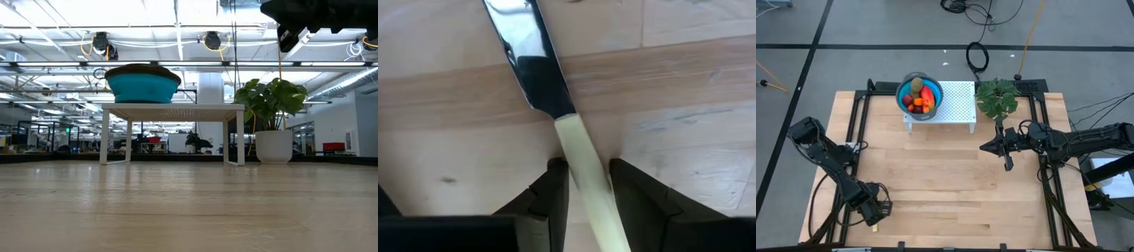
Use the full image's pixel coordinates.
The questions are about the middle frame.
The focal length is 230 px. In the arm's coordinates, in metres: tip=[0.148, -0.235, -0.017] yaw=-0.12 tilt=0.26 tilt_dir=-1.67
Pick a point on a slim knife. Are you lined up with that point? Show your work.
Slim knife: pixel (552, 95)
Spot straight below the gripper: (589, 165)
Error right in the image ≈ -0.015 m
Error up in the image ≈ 0.041 m
Image right, in the arm's axes = (cos(yaw), sin(yaw)) = (cos(-0.12), sin(-0.12)) = (0.993, -0.120)
Image up, in the arm's axes = (-sin(yaw), cos(yaw)) = (0.120, 0.993)
Move = error right × image right + error up × image up = -0.015 × (0.993, -0.120) + 0.041 × (0.120, 0.993) = (-0.010, 0.043) m
Goal = tip + move = (0.148, -0.235) + (-0.010, 0.043) = (0.138, -0.192) m
Distance to move = √((-0.010)² + 0.043²) = 0.044 m
Lined up (within 0.02 m)? 0.044 ≥ 0.02, so no
